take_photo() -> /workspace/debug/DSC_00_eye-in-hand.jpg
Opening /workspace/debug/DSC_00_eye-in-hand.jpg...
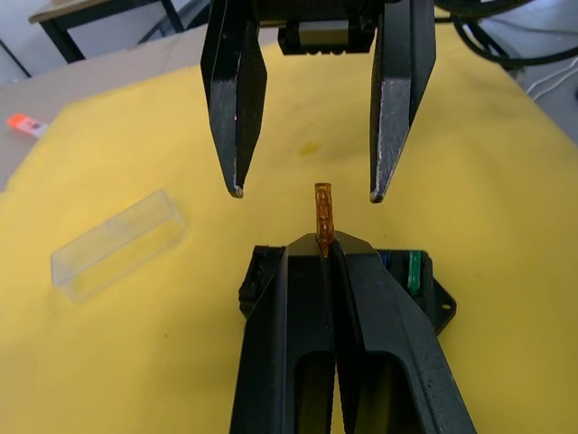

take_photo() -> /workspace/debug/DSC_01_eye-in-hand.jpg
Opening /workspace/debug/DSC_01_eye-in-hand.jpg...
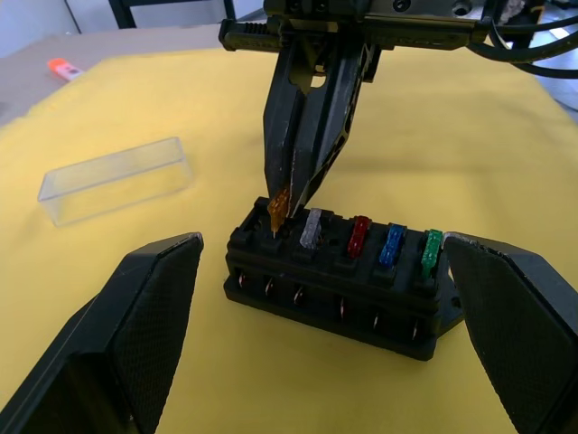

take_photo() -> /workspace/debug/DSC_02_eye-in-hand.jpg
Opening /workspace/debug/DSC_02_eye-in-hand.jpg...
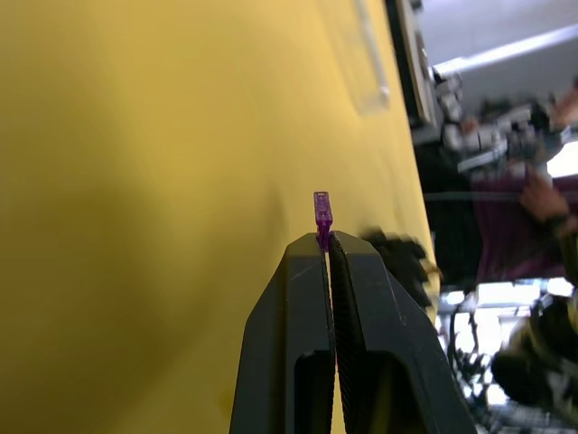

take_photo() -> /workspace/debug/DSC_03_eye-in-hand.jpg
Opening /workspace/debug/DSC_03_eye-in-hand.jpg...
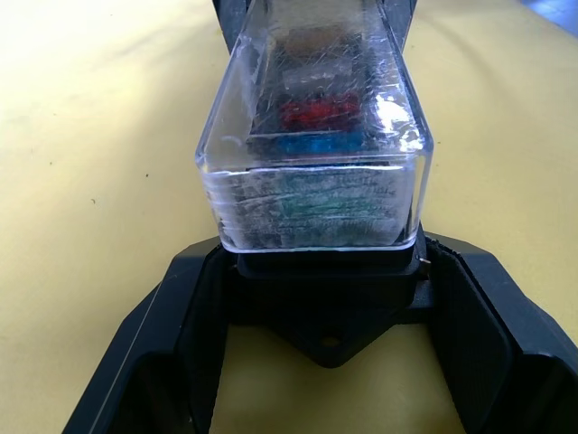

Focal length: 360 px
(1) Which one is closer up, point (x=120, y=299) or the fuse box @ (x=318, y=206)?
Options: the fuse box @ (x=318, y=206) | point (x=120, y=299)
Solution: the fuse box @ (x=318, y=206)
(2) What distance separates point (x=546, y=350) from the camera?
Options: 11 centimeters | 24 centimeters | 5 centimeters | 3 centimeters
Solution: 5 centimeters
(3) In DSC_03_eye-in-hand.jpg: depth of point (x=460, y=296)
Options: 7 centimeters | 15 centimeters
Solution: 7 centimeters
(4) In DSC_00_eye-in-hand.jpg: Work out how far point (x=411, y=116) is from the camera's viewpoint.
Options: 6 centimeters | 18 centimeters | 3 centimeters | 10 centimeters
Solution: 10 centimeters
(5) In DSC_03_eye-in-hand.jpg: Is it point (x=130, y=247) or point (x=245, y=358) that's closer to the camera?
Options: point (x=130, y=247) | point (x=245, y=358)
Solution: point (x=245, y=358)
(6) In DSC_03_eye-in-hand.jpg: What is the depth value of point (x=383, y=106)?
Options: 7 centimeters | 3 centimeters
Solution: 7 centimeters
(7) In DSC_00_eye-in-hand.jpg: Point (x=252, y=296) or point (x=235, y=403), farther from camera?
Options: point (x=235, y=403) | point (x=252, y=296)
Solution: point (x=252, y=296)
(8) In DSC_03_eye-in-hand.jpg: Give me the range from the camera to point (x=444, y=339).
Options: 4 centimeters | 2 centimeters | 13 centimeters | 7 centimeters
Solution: 7 centimeters
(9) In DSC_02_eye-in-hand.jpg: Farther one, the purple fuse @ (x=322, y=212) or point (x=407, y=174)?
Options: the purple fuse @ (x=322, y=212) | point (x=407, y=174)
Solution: point (x=407, y=174)
